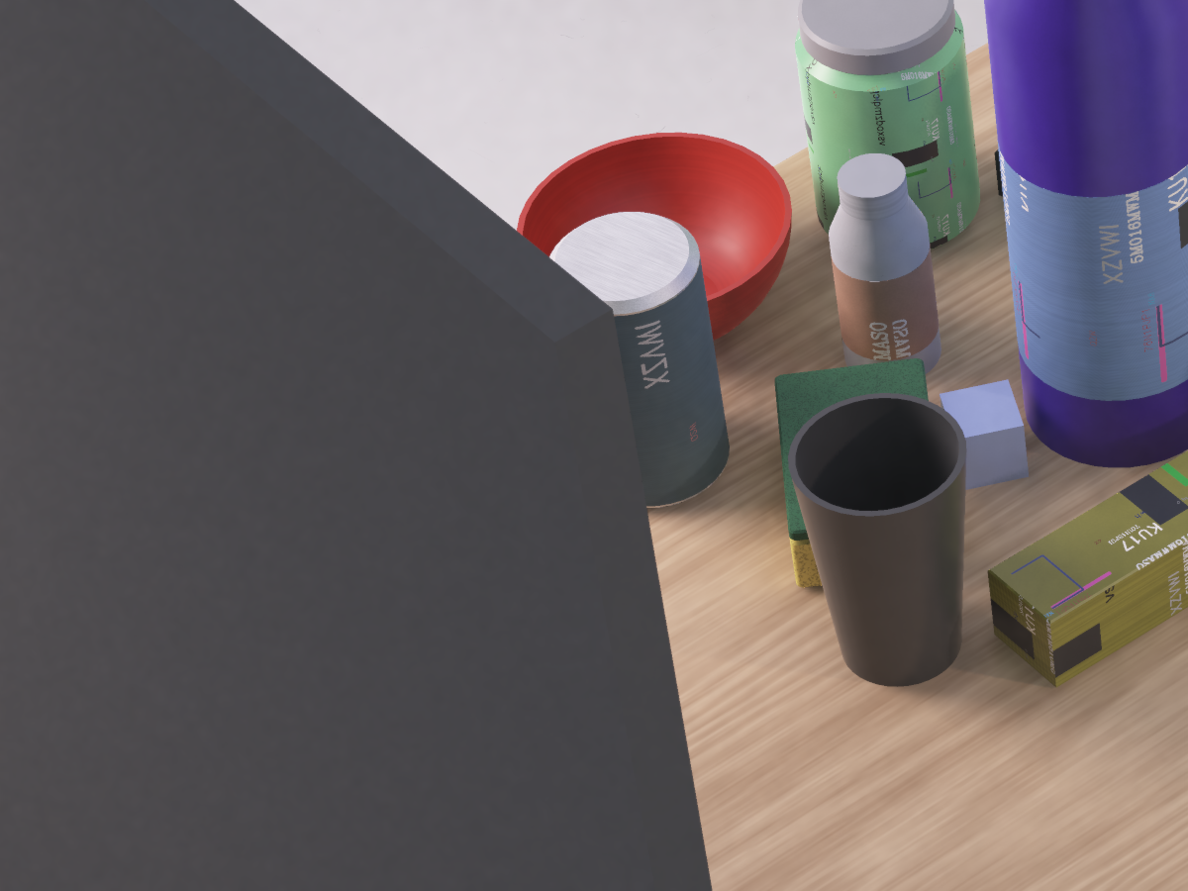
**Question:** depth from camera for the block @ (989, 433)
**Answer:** About 7.1 feet

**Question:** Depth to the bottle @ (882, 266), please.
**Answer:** About 7.2 feet

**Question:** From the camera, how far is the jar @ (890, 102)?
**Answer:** About 7.3 feet

